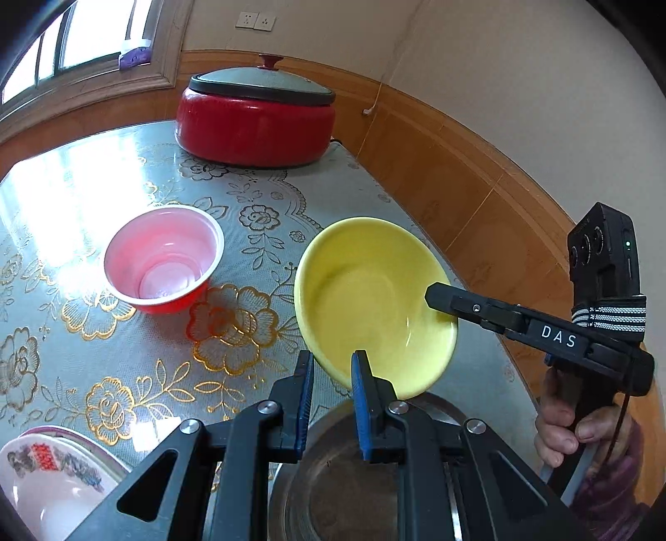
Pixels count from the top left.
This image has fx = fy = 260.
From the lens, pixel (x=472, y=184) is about 36 inches away.
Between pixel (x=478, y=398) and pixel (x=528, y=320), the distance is 7 inches.
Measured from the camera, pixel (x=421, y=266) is 7 inches away.
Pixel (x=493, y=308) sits 5 inches from the camera.
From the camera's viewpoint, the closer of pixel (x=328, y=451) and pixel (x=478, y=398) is pixel (x=328, y=451).
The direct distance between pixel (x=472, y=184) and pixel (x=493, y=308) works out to 41 inches.
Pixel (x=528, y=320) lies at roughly 5 inches from the camera.
